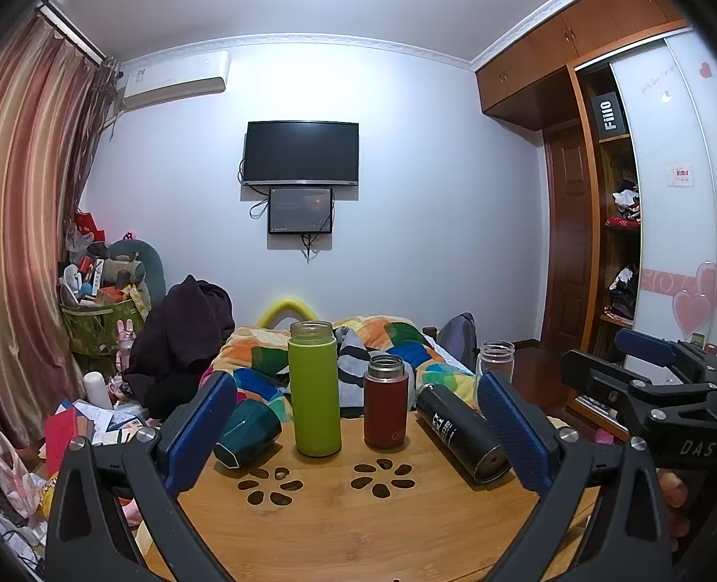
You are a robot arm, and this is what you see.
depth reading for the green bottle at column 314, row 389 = 33 cm
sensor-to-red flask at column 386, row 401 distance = 35 cm
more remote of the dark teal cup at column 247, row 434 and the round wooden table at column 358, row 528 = The dark teal cup
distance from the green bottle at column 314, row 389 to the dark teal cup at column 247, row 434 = 11 cm
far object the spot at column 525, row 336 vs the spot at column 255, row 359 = The spot at column 525, row 336
